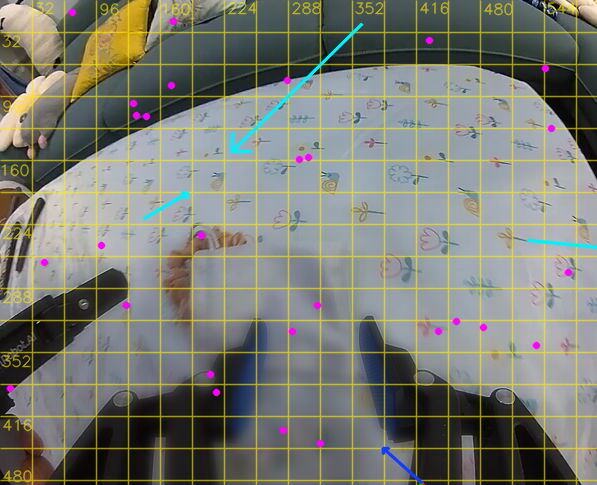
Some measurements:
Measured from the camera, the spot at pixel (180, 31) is 672 millimeters away.
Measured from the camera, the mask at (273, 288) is 154 millimeters away.
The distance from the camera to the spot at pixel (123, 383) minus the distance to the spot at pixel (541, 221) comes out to 35 millimeters.
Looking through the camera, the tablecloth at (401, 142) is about 194 millimeters away.
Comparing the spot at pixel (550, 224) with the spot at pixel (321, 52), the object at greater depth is the spot at pixel (321, 52).
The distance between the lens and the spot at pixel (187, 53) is 586 millimeters.
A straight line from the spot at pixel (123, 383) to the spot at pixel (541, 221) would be 330 millimeters long.
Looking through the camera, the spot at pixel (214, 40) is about 566 millimeters away.
